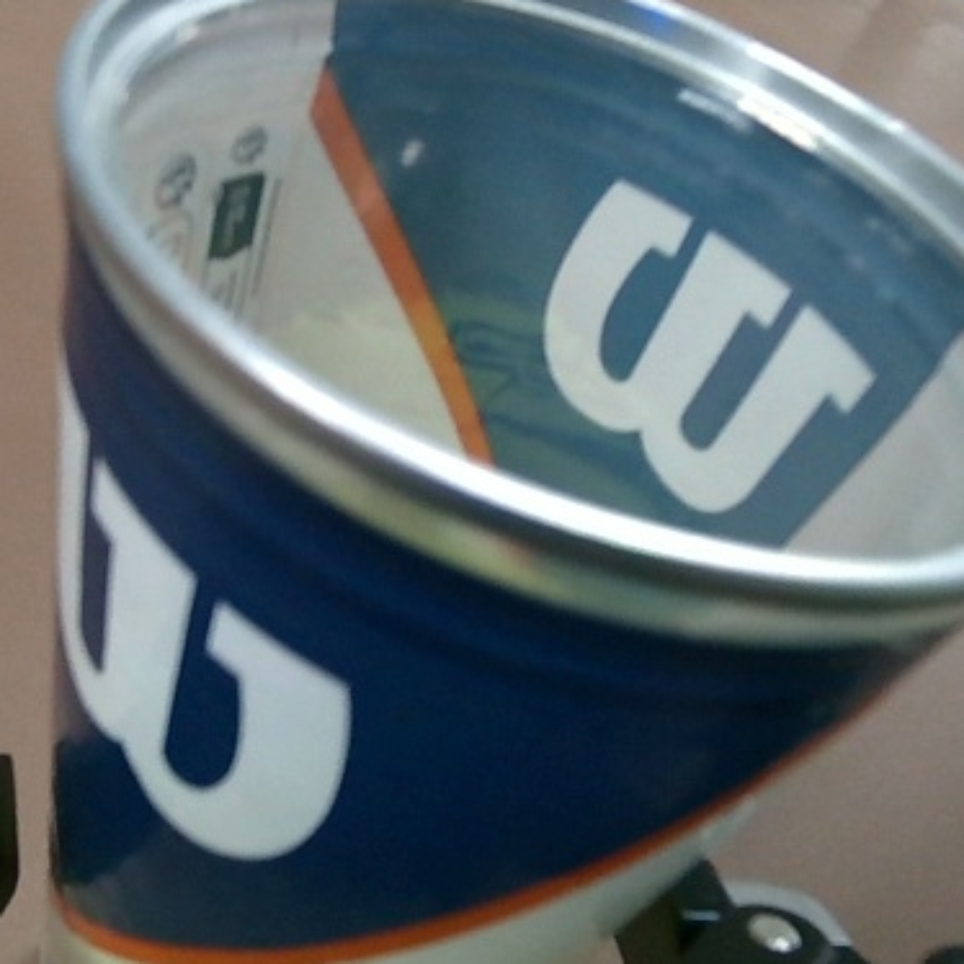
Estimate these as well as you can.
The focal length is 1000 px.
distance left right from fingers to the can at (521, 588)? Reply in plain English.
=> The left/right displacement of the can at (521, 588) relative to the tool tip is 0.020 m to the right.
